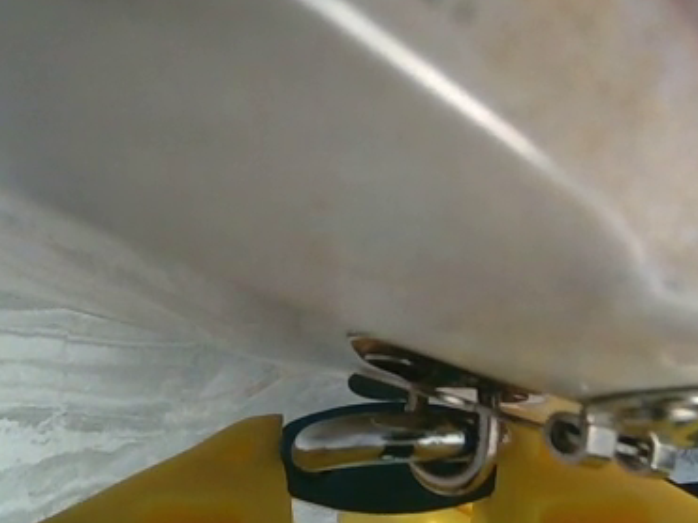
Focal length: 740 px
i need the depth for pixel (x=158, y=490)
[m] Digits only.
0.075
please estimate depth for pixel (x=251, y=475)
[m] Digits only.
0.078
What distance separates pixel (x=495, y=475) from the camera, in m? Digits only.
0.078
